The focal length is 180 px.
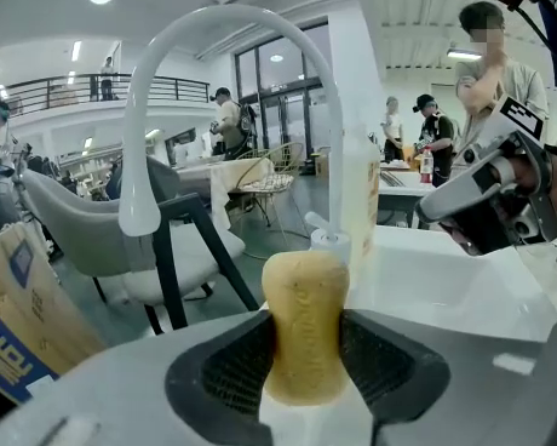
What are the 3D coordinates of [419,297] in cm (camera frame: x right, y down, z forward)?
(33.7, 18.5, 34.7)

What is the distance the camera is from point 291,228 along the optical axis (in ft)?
5.72

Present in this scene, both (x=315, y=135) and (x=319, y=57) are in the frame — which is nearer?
(x=319, y=57)

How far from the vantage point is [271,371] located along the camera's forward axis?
9.1 cm

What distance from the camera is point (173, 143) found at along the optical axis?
5.13 m

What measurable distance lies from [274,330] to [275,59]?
6.41m

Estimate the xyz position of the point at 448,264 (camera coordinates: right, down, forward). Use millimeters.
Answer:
(379, 97, 303)

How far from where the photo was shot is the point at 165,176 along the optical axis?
91.0 cm

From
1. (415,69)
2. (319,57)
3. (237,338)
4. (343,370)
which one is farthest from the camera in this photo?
(415,69)

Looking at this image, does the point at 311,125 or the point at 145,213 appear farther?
the point at 311,125

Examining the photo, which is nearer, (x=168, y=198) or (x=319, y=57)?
(x=319, y=57)

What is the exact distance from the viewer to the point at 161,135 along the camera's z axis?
15.394 ft

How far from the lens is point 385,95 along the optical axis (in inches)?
127.15

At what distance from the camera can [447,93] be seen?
8.359 ft

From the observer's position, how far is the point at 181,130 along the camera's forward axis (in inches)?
199.36

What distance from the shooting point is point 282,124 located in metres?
5.05

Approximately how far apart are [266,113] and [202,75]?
257.5cm

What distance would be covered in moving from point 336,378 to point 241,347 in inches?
2.62

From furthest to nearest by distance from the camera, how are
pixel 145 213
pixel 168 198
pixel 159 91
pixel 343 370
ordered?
pixel 159 91, pixel 168 198, pixel 145 213, pixel 343 370

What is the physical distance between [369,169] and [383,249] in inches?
8.61

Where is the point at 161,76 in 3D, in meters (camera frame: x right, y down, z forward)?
(-3.368, -3.992, 3.883)

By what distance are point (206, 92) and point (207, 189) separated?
599.2 centimetres

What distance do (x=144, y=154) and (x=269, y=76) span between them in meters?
6.24
